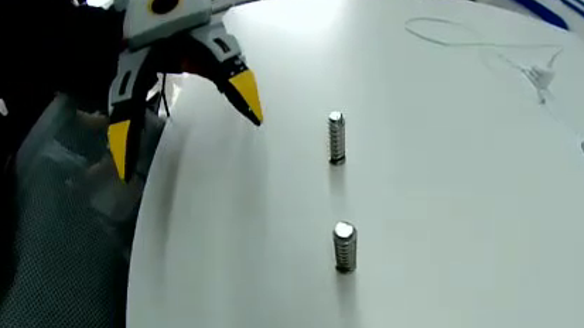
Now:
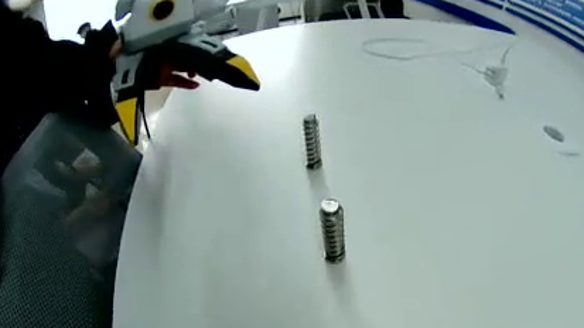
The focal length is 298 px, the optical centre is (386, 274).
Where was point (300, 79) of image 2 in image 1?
[335, 56]
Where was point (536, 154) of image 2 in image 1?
[567, 174]
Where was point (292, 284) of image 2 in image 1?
[302, 288]
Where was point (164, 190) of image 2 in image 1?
[184, 166]
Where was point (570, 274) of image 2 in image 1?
[573, 311]
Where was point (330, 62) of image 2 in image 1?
[369, 39]
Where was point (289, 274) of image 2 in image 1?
[300, 277]
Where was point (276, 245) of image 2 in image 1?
[291, 244]
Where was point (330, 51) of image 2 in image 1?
[371, 26]
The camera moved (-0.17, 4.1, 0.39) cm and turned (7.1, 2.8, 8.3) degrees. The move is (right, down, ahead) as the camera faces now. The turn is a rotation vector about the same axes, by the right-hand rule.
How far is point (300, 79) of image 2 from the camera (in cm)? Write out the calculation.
Same point in image 1: (335, 56)
Lens distortion: too large to triangulate
Estimated depth ≈ 38.9 cm
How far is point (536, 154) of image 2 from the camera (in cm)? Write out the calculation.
Same point in image 1: (567, 174)
Lens distortion: too large to triangulate
Estimated depth ≈ 34.2 cm
